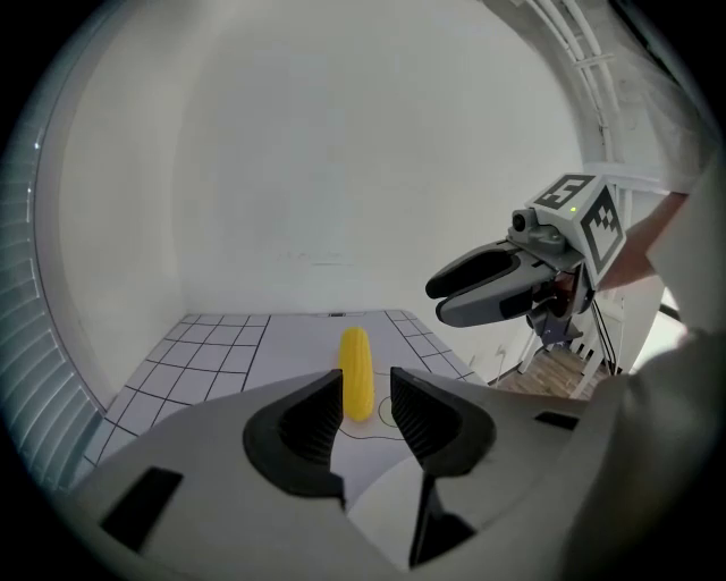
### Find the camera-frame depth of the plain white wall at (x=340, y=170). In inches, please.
12.8

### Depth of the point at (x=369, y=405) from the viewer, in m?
0.181

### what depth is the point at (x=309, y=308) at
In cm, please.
41.3

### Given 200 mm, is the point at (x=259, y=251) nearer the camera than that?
Nope.

